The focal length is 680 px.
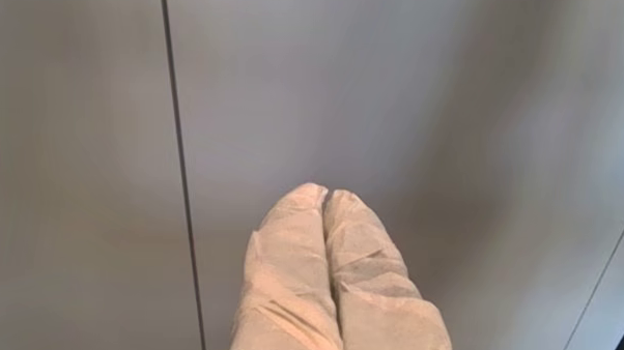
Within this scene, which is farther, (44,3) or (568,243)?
(568,243)

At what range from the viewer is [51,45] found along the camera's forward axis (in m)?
0.522

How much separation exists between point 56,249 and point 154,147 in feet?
0.521

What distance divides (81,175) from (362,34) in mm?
271

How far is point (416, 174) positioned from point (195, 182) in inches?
8.09

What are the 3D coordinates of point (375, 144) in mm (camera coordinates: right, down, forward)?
(53, -27, 624)

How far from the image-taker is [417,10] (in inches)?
21.67

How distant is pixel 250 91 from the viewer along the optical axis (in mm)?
574

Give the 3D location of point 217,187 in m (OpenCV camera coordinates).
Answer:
(-0.091, 0.012, 0.631)

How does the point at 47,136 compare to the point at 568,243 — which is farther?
the point at 568,243

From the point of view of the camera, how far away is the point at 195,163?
2.003 ft

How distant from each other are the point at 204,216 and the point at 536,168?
31.7cm

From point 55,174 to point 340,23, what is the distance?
0.278 meters

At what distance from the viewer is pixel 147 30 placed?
0.527 metres

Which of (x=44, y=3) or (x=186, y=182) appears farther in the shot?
(x=186, y=182)

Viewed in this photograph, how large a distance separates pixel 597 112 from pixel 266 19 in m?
0.309

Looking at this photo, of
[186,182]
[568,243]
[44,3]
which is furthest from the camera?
[568,243]

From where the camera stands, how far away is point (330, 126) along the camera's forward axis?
60.6 cm

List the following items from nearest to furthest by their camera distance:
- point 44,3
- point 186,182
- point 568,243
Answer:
point 44,3 → point 186,182 → point 568,243

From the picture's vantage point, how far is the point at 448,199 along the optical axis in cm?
67.8

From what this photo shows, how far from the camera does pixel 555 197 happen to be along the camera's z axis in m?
0.694

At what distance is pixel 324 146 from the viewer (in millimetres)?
619

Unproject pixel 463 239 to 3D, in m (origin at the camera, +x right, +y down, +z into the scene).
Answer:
(0.153, 0.067, 0.717)
